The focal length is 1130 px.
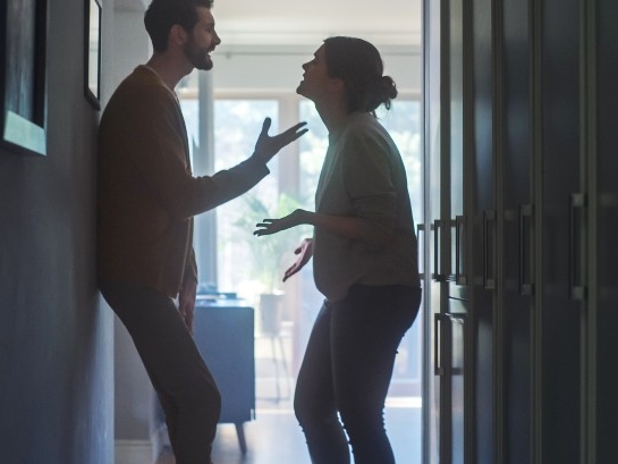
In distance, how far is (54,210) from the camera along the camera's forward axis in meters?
2.65

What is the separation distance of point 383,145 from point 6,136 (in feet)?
5.39

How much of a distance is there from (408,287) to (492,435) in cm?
75

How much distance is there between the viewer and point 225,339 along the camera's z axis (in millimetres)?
5601

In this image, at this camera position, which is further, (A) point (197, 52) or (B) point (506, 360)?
(A) point (197, 52)

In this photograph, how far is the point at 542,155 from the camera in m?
2.23

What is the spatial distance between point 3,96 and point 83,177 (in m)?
1.22

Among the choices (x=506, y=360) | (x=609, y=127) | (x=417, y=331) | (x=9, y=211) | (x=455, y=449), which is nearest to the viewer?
(x=609, y=127)

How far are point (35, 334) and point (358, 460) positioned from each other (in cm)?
128

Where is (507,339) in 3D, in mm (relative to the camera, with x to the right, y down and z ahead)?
(443, 241, 2539)

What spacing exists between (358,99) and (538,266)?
4.55 ft

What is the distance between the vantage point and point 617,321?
172 cm

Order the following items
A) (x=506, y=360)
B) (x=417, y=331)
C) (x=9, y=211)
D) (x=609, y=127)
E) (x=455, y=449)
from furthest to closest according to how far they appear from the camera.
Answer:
1. (x=417, y=331)
2. (x=455, y=449)
3. (x=506, y=360)
4. (x=9, y=211)
5. (x=609, y=127)

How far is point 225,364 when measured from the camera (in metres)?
5.62

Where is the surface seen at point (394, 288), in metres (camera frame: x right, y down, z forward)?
(0.25, 0.16, 3.29)

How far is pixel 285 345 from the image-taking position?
8870 mm

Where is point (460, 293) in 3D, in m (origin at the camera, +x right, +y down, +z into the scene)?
(0.41, 0.16, 3.05)

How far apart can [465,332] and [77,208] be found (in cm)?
108

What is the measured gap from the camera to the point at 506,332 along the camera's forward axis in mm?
2549

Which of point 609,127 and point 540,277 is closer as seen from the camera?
point 609,127

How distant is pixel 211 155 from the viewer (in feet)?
26.3

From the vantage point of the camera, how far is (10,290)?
215 centimetres

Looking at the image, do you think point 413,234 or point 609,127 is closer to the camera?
point 609,127
